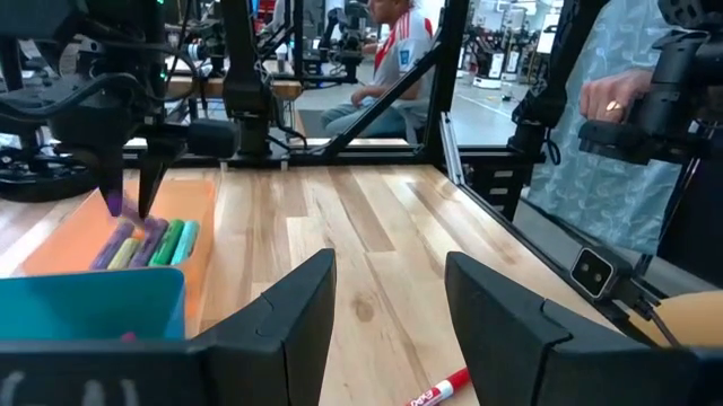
Q1. Is the distance from the camera to the point at x=511, y=182 greater than the distance to the point at x=390, y=223? Reply YES or NO.
A1. YES

Q2. The point at x=415, y=190 from the point at x=145, y=28, distance? No need to be exact.
A2. Around 47cm.

Q3. Tell me the distance from the viewpoint to the point at x=145, y=28. No need to be exact.
A3. Looks like 29cm.

Q4. Which sits further from the lens, the point at x=415, y=190 or the point at x=104, y=196?
A4. It would be the point at x=415, y=190.

Q5. Please tell me the depth of the point at x=552, y=208 as seen from the camera. No need to be exact.
A5. 268cm, roughly.

